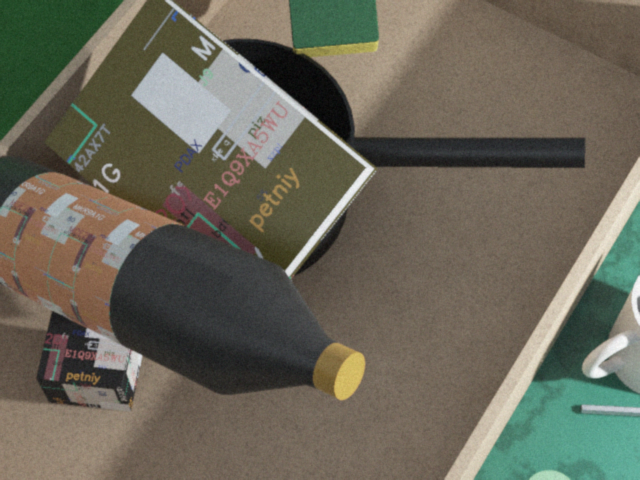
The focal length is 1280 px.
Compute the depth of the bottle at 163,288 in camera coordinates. 781 mm
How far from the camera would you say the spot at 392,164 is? 940 mm
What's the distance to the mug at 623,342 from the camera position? 894 mm
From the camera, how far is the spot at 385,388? 955 mm
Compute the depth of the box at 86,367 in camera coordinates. 908 mm
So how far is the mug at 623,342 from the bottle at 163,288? 330 mm
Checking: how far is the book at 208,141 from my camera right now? 869 mm
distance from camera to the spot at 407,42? 1100 mm
